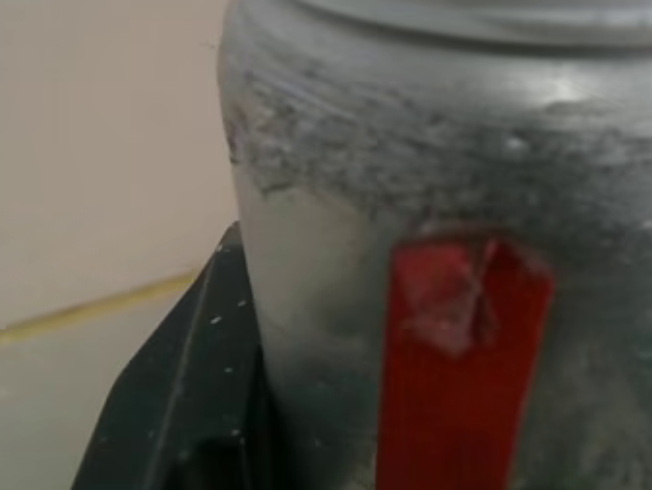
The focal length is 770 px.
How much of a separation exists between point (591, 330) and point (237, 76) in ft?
0.11

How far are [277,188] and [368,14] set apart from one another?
0.048 ft

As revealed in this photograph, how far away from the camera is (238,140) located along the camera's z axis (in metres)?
0.06

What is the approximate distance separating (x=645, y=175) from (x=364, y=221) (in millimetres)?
20

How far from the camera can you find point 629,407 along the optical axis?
56 millimetres

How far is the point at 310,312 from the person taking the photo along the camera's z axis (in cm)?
5.8

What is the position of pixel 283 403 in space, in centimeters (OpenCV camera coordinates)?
(-0.3, 1.3, 6.5)

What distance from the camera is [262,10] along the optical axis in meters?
0.06

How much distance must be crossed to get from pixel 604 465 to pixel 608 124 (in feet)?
0.09

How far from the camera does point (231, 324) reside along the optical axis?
0.229ft

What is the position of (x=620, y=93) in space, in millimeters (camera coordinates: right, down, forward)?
(20, -10, 49)

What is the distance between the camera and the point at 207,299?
73mm

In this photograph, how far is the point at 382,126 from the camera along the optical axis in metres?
0.05

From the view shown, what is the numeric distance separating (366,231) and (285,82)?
12mm

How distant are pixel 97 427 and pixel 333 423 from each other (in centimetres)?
1.9

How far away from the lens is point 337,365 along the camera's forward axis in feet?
0.19

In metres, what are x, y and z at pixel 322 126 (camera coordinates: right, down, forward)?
(0.000, -0.008, 0.054)

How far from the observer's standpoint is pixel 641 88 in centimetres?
4.9
